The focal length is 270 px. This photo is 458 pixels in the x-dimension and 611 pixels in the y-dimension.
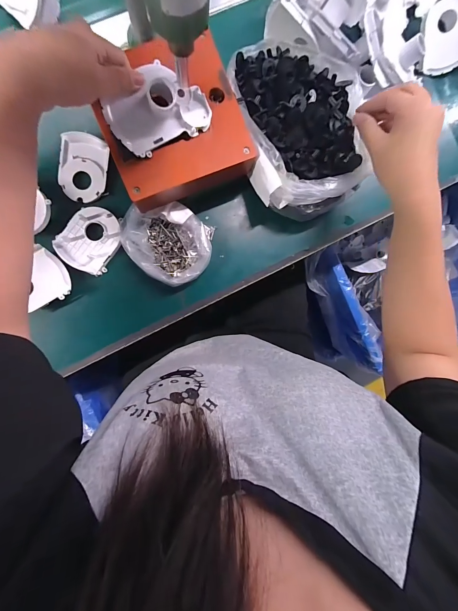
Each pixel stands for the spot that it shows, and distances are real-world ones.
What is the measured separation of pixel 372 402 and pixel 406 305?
13.1 centimetres

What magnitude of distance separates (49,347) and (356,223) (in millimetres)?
466

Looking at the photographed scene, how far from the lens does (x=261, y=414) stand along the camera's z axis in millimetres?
269

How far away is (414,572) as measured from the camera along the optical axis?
15.3 cm

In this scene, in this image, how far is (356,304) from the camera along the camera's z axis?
570 mm

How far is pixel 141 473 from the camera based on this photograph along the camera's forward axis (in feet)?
0.63

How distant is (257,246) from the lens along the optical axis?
384 mm

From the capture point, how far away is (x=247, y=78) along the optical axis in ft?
1.06

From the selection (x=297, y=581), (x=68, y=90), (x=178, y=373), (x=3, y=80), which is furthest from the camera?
(x=178, y=373)

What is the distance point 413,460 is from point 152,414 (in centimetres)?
21.5

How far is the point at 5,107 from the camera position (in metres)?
0.19

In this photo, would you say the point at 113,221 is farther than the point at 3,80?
Yes

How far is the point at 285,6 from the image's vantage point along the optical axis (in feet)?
0.99

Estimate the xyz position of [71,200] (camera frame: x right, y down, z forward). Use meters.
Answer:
(-0.204, -0.136, 0.346)

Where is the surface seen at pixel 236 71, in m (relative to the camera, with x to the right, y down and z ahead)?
(0.010, -0.283, 0.324)

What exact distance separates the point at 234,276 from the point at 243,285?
17 mm

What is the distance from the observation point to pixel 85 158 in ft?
1.12

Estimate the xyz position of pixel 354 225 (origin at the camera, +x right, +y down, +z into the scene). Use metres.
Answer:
(0.184, -0.118, 0.392)

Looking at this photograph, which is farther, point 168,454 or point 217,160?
point 217,160

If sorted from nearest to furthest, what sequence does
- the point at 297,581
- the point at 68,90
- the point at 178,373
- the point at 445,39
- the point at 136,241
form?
the point at 297,581 → the point at 68,90 → the point at 178,373 → the point at 136,241 → the point at 445,39

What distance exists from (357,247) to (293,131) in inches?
22.08

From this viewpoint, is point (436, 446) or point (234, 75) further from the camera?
point (234, 75)

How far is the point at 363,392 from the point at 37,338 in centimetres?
39.6
